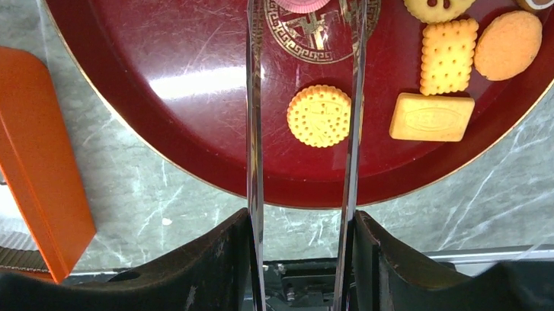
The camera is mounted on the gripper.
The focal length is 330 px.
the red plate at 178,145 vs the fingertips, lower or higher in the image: Higher
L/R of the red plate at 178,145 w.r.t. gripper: Left
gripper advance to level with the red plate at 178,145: 0.095 meters
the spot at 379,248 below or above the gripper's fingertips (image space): Below
